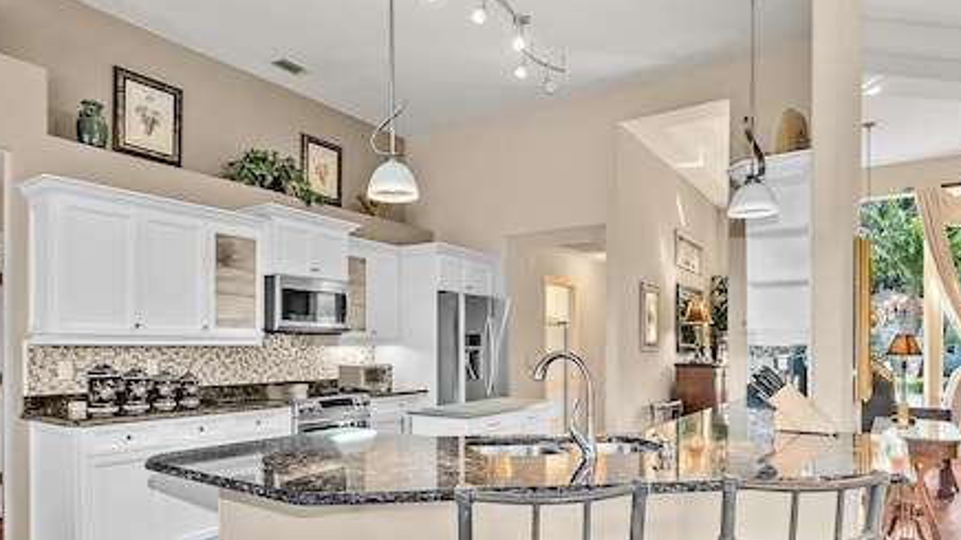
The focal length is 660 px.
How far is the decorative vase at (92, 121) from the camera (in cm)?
406.2
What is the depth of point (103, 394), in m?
3.814
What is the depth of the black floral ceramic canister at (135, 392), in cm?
403.1
